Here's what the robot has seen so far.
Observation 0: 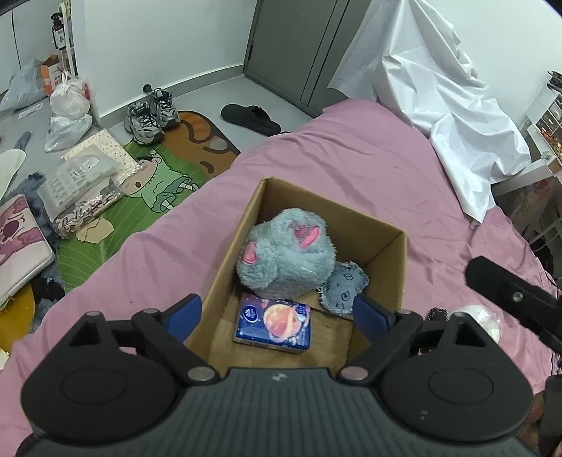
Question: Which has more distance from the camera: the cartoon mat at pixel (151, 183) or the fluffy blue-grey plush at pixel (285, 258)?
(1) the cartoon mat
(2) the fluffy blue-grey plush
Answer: 1

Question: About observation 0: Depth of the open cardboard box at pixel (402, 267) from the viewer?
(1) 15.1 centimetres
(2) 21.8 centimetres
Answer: 2

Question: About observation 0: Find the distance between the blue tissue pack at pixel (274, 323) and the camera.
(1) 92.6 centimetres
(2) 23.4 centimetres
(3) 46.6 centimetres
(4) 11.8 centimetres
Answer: 2

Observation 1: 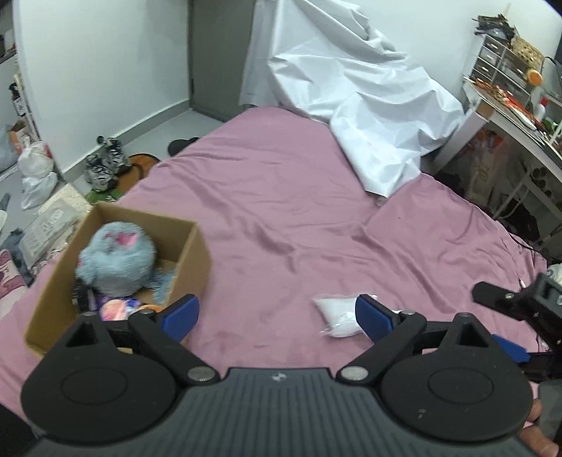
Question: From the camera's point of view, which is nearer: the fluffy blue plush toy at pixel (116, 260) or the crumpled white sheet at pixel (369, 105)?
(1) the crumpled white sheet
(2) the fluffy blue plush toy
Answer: 2

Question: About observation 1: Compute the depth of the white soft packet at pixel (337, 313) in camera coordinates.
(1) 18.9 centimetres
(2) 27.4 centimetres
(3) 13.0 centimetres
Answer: 2

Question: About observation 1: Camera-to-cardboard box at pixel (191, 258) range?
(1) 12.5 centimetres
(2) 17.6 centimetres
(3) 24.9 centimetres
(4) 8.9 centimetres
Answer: 3

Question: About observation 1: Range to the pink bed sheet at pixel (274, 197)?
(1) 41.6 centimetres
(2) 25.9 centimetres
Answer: 1

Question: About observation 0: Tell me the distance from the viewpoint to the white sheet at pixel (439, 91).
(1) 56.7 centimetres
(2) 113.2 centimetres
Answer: 1

